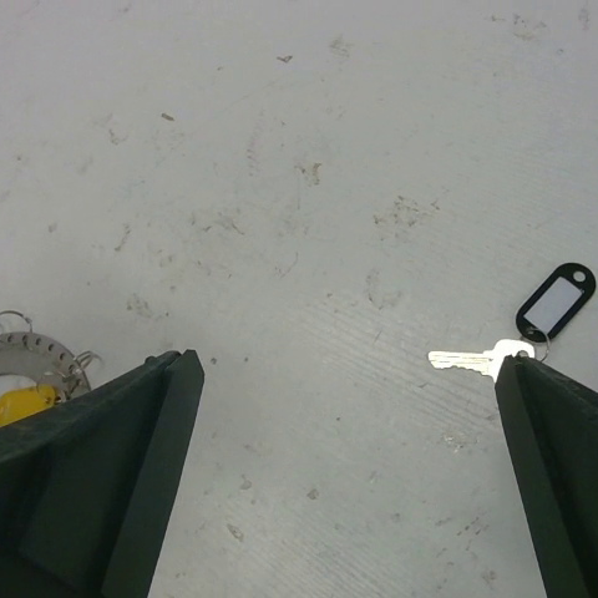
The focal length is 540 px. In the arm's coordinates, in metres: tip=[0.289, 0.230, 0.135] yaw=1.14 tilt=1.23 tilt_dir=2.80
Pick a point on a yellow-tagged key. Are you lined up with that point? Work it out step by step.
Yellow-tagged key: pixel (23, 401)
Where the gripper would land if lowered vertically: (417, 422)
Offset right in the image ~ -0.239 m
Offset up in the image ~ 0.018 m
Image right, in the arm's axes = (cos(yaw), sin(yaw)) = (cos(1.14), sin(1.14)) = (0.418, 0.909)
Image up, in the arm's axes = (-sin(yaw), cos(yaw)) = (-0.909, 0.418)
Move = offset right * image right + offset up * image up = -0.239 * (0.418, 0.909) + 0.018 * (-0.909, 0.418) = (-0.116, -0.210) m
Target = tip + move = (0.289, 0.230) + (-0.116, -0.210) = (0.173, 0.020) m
Length of the move = sqrt((-0.116)**2 + (-0.210)**2) = 0.240 m
Lined up (within 0.02 m)? 0.240 >= 0.02, so no
